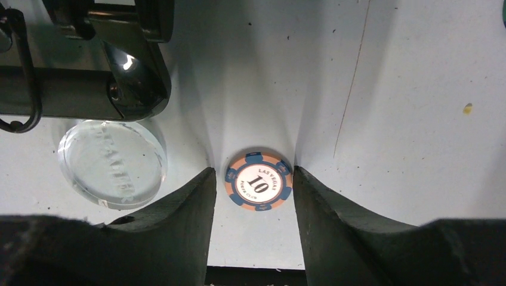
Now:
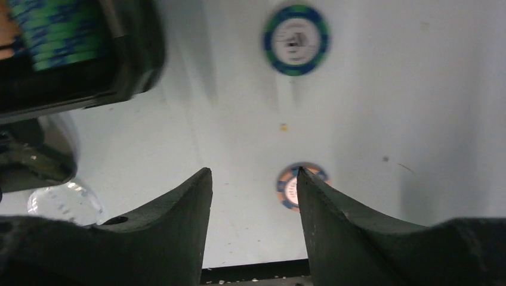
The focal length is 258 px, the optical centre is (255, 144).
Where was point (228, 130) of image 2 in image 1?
[397, 96]
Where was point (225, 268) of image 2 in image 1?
[297, 270]
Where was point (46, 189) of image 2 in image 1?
[102, 124]
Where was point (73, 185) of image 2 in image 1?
[139, 127]
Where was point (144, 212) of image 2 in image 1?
on the gripper
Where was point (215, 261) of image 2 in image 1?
[290, 260]
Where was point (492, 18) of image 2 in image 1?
out of view
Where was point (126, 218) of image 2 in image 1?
on the gripper
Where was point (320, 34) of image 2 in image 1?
out of view
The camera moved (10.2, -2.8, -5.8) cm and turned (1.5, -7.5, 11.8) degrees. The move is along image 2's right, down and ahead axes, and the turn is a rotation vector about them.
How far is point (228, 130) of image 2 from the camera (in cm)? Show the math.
Match in image 1: (397, 96)
Lens distortion: small
Corrected for the turn = (397, 96) rotated by (-1.5, 7.5, -11.8) degrees = (430, 65)
Parallax in x = 430 − 228 = 202 px
Pixels from centre = 430 − 255 = 175 px
Depth = (focal length × move right − pixels from centre × move ahead) ÷ parallax = (258 × 10.2 − 175 × (-5.8)) ÷ 202 = (2631.6 − (-1015)) ÷ 202 = 3646.6 ÷ 202 = 18.1 cm
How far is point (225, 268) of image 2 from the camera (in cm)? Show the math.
Match in image 1: (297, 270)
Lens distortion: small
Corrected for the turn = (297, 270) rotated by (-1.5, 7.5, -11.8) degrees = (360, 268)
Parallax in x = 360 − 225 = 135 px
Pixels from centre = 360 − 255 = 105 px
Depth = (focal length × move right − pixels from centre × move ahead) ÷ parallax = (258 × 10.2 − 105 × (-5.8)) ÷ 135 = (2631.6 − (-609)) ÷ 135 = 3240.6 ÷ 135 = 24.0 cm
